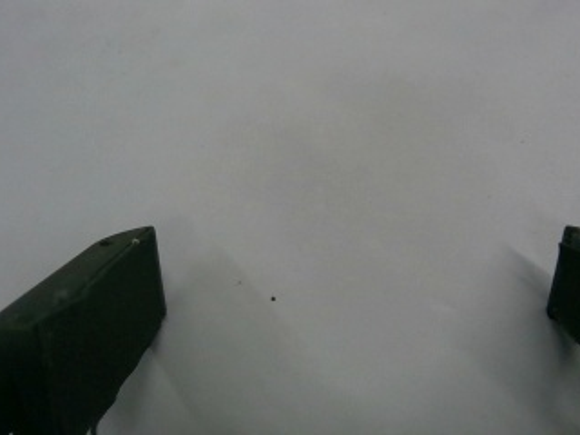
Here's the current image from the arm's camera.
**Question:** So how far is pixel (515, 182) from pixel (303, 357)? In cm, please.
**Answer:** about 7.6 cm

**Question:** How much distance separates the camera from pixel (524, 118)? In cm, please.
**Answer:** about 11.6 cm

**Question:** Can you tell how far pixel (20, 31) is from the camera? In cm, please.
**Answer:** about 14.8 cm

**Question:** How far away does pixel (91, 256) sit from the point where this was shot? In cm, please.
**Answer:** about 7.3 cm

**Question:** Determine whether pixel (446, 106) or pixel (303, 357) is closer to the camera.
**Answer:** pixel (303, 357)

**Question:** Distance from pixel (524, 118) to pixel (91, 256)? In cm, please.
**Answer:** about 12.2 cm

